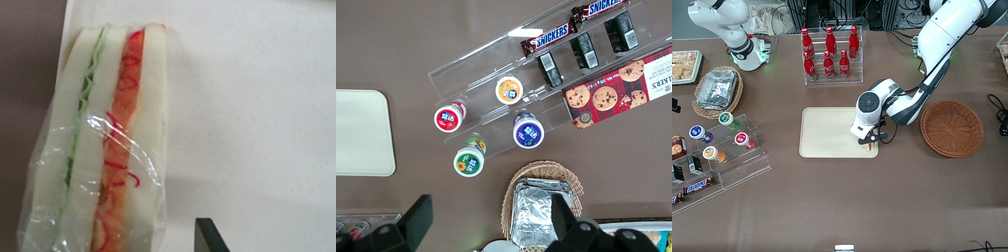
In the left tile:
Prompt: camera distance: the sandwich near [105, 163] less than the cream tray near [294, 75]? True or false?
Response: true

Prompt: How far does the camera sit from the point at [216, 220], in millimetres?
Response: 216 millimetres

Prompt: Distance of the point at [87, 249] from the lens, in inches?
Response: 5 inches

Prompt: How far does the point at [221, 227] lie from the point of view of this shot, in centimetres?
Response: 22 centimetres

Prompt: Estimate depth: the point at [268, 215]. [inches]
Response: 8 inches

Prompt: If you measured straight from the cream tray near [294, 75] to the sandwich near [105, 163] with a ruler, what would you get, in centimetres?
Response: 12 centimetres

